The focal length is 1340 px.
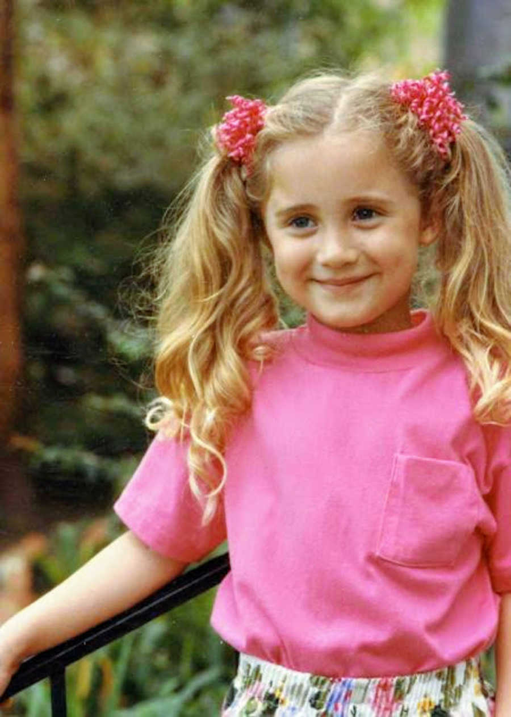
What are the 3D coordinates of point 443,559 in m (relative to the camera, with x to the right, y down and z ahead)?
(0.29, 0.31, 2.06)

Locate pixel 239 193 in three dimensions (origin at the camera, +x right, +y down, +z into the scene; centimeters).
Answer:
(-3, -28, 225)

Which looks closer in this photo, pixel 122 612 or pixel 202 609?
pixel 122 612

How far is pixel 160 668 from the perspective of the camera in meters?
3.91

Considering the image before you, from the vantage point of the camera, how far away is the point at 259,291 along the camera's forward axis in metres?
2.30

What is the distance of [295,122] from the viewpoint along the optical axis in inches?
83.1

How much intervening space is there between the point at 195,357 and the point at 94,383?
236 cm

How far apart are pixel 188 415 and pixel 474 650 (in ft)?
1.98

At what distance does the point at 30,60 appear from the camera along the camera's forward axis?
545 cm

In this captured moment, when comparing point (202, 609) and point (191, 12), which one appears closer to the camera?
point (202, 609)

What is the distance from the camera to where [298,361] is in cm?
221

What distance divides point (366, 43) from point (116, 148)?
4.05 ft

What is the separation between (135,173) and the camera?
17.3 feet

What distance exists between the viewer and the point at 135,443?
4508 millimetres

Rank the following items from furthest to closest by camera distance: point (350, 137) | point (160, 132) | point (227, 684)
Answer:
point (160, 132), point (227, 684), point (350, 137)

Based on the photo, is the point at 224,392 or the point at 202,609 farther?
the point at 202,609

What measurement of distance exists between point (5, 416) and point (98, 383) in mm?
411

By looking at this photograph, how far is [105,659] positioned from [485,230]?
196cm

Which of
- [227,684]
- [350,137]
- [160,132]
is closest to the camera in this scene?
[350,137]

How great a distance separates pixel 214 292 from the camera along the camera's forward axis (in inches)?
89.7

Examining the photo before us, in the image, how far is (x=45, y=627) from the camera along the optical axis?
224 centimetres

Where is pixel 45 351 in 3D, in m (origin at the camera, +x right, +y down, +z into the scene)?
(-0.78, -0.02, 4.96)

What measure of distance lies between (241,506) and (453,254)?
0.54 meters
